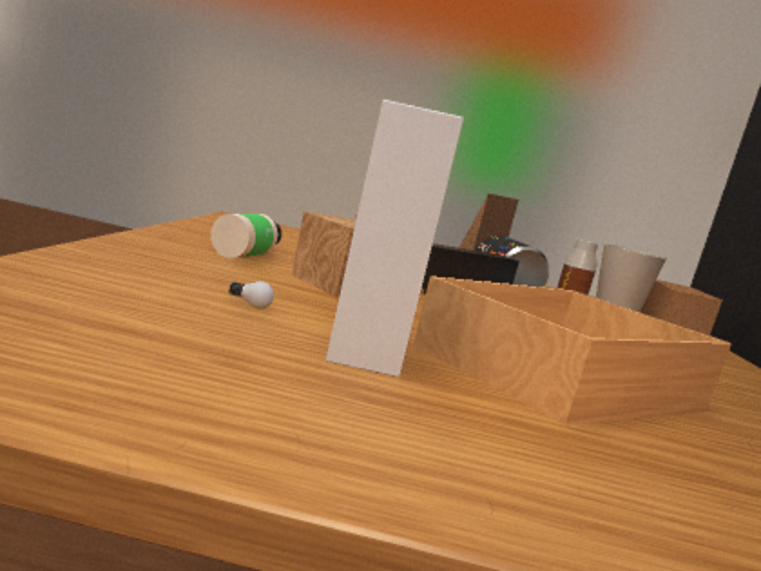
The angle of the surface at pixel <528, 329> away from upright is 0 deg.
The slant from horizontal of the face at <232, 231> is 90 deg.
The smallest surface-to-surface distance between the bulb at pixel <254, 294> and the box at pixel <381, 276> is 0.057m.
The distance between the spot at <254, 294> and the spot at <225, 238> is 0.229m.
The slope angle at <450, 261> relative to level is 90 deg.
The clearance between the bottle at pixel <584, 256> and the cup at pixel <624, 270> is 0.013m.
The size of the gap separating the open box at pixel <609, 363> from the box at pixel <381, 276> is 0.018m.
